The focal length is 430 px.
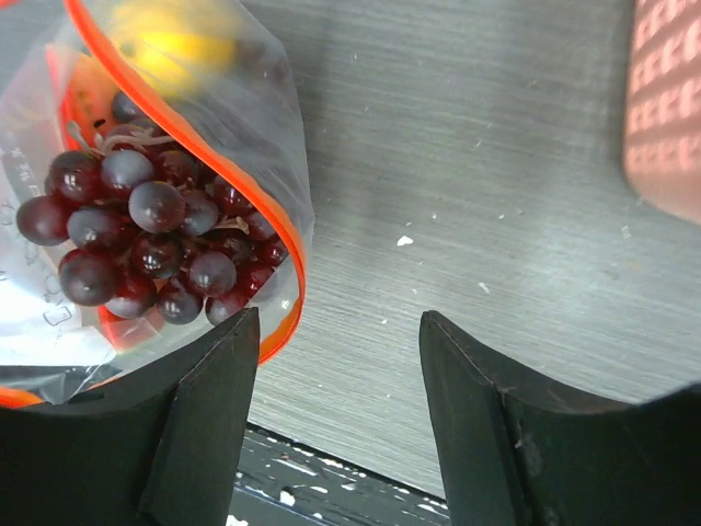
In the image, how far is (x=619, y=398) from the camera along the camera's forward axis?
298mm

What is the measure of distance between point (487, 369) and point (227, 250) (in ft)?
0.476

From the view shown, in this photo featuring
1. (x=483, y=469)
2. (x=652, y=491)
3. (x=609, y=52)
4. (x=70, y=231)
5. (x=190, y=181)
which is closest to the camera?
(x=652, y=491)

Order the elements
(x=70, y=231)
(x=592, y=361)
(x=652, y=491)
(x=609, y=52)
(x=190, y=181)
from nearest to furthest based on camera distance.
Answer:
1. (x=652, y=491)
2. (x=70, y=231)
3. (x=190, y=181)
4. (x=609, y=52)
5. (x=592, y=361)

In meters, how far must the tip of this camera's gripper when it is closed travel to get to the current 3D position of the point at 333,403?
0.222

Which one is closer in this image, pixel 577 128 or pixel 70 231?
pixel 70 231

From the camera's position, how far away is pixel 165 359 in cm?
9.8

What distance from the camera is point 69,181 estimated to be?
0.175 meters

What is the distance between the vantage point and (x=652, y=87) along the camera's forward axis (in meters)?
0.210

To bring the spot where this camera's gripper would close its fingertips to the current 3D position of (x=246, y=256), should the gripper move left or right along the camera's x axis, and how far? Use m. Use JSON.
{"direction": "left", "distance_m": 0.045}

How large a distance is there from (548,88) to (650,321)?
0.168m

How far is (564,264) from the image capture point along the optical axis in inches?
11.37

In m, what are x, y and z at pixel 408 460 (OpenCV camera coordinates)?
(0.051, 0.156, 0.346)

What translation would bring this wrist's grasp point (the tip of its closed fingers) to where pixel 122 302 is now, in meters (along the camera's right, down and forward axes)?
(-0.092, -0.003, 0.032)

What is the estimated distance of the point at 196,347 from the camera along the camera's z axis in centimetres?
10.6

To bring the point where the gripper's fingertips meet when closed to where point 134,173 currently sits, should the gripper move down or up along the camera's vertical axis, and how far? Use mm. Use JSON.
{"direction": "up", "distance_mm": 57}

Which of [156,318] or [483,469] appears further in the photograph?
[156,318]

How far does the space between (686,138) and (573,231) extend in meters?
0.113

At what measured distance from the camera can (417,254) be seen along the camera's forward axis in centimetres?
31.1

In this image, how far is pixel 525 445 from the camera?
6.4 cm

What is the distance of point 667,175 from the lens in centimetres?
19.8

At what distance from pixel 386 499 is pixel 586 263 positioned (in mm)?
244

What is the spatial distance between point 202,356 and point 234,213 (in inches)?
4.44

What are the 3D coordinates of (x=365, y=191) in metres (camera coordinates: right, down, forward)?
(0.015, -0.055, 0.310)

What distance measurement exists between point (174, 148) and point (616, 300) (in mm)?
286

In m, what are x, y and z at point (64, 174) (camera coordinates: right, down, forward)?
(-0.115, -0.038, 0.175)
